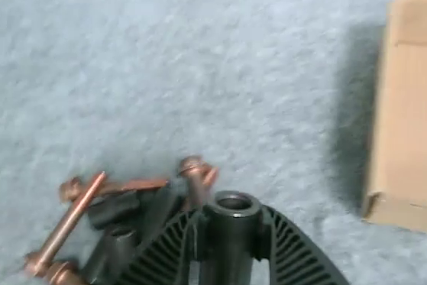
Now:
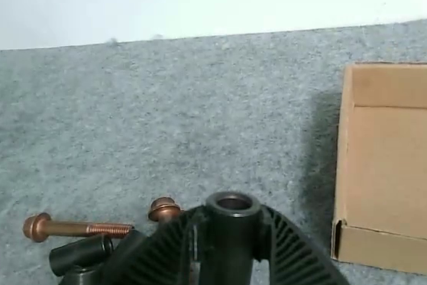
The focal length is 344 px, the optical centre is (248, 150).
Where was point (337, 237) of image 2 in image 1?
[369, 205]
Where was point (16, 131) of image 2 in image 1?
[31, 69]
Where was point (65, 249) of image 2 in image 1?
[101, 206]
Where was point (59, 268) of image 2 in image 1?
[98, 223]
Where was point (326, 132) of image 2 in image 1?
[361, 75]
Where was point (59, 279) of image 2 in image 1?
[99, 233]
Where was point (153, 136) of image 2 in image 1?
[175, 78]
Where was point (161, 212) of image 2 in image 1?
[190, 172]
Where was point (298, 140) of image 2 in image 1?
[330, 85]
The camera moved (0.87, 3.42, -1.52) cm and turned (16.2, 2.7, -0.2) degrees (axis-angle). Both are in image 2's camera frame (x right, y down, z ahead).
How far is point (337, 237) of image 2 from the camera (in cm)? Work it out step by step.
In image 1: (369, 205)
Lens distortion: small
With the camera's turn undone = (369, 205) rotated by (-16.2, -2.7, 0.2) degrees = (361, 311)
Parallax in y = 311 - 237 = 74 px
Pixels from centre = 311 - 150 = 161 px
Depth = (focal length × move down - pixels from centre × move ahead) / parallax = (344 × 3.42 - 161 × (-1.52)) / 74 = (1176.48 - (-244.72)) / 74 = 1421.2 / 74 = 19.2 cm
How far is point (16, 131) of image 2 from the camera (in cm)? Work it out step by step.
In image 1: (31, 69)
Lens distortion: small
With the camera's turn undone = (31, 69) rotated by (-16.2, -2.7, 0.2) degrees = (14, 166)
Parallax in y = 166 - 131 = 35 px
Pixels from centre = 166 - 150 = 16 px
Depth = (focal length × move down - pixels from centre × move ahead) / parallax = (344 × 3.42 - 16 × (-1.52)) / 35 = (1176.48 - (-24.32)) / 35 = 1200.8 / 35 = 34.3 cm
